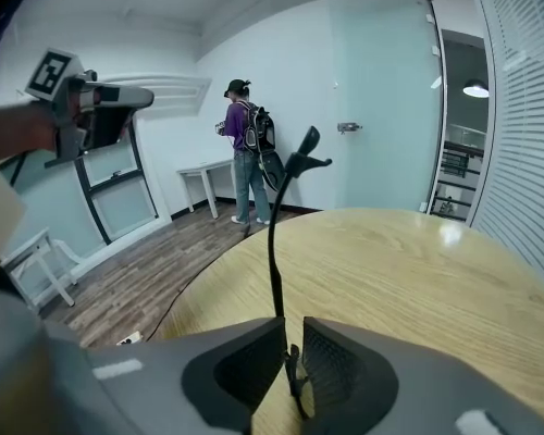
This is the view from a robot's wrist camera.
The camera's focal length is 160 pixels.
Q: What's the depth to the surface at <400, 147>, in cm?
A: Somewhere near 112.3 centimetres.
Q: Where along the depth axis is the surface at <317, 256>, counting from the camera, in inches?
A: Looks like 8.5 inches.
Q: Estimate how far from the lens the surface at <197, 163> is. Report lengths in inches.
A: Roughly 106.5 inches from the viewpoint.
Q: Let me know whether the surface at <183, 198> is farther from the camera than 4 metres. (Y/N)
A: N
